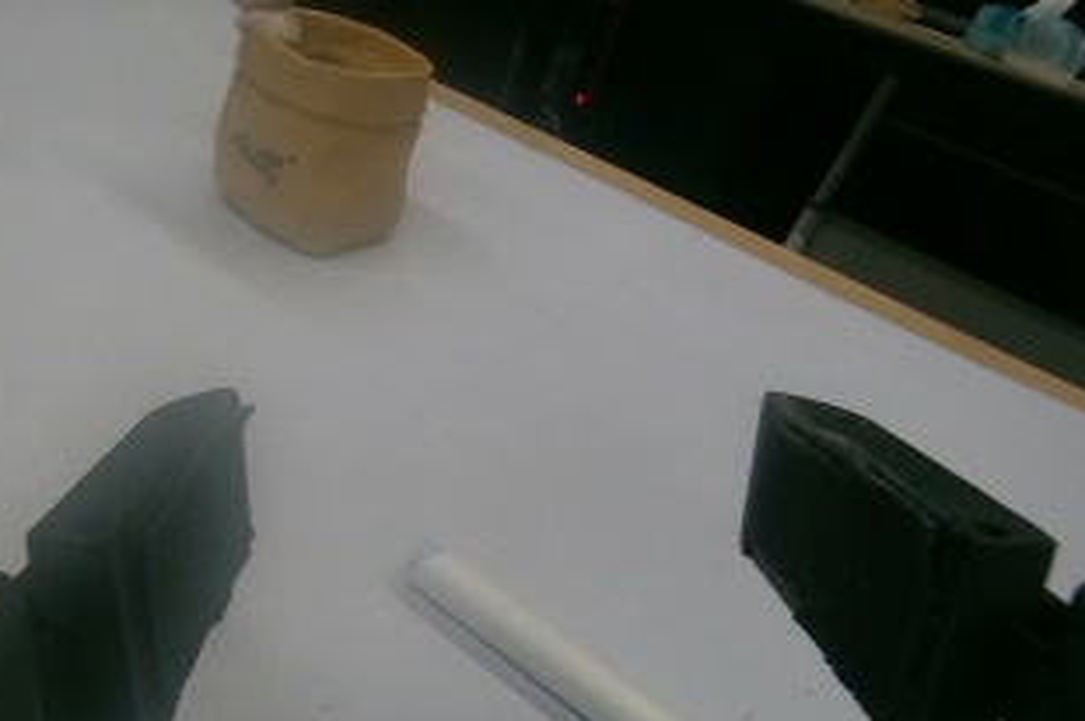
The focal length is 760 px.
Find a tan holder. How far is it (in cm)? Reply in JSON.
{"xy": [320, 127], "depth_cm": 28.4}
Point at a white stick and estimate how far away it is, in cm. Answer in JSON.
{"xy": [589, 698], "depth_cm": 18.0}
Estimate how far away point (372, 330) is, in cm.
28.7
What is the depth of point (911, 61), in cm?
92.7
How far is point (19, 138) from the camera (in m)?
0.339
